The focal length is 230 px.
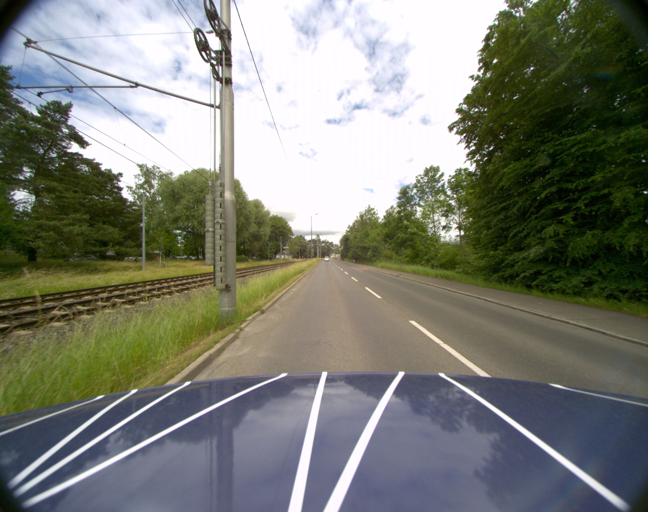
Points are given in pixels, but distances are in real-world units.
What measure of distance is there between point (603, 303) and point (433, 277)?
8793 millimetres

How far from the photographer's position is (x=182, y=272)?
928 inches

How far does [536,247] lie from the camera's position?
356 inches

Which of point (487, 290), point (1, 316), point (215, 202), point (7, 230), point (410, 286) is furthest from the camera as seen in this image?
point (7, 230)

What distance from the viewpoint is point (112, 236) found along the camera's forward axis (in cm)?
2375

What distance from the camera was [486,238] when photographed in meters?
12.6

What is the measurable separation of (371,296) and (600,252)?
7496mm

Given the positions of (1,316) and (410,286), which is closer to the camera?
(1,316)

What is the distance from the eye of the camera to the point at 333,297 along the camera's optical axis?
30.1 feet

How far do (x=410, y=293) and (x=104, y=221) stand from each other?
4118 cm

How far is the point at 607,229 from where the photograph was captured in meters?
7.42

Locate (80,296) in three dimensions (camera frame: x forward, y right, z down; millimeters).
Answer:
(10656, -11475, 1772)

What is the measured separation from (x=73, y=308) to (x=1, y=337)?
121 inches

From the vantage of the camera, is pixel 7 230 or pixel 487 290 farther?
pixel 7 230

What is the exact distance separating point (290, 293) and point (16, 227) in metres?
19.1

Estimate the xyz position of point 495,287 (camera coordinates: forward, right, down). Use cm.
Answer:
(1044, 781, 131)

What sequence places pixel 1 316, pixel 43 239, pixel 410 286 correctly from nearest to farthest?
pixel 1 316 → pixel 410 286 → pixel 43 239

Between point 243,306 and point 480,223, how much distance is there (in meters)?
13.5

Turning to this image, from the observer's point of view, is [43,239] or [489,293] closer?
[489,293]

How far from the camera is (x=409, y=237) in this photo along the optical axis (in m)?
21.4

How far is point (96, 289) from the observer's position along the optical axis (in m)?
13.9

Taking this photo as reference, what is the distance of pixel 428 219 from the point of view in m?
23.3

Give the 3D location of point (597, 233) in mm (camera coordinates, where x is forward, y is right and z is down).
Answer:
(7612, 9101, -820)
